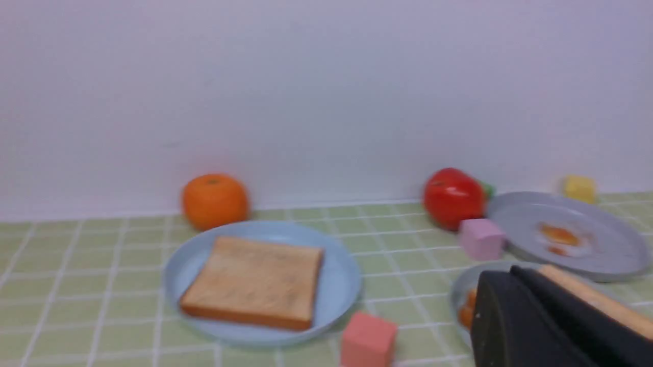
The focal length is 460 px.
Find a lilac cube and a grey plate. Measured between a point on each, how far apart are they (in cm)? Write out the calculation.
Lilac cube: at (481, 236), depth: about 51.3 cm
Grey plate: at (608, 258), depth: about 53.9 cm
Gap in the image plane: about 15.9 cm
Depth gap = 53.9 - 51.3 = 2.6 cm
Total distance = sqrt(gap in the image plane^2 + depth gap^2) = sqrt(15.9^2 + 2.6^2) = 16.1 cm
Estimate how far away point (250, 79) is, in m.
0.529
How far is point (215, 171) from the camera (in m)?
0.571
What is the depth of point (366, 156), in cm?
60.8
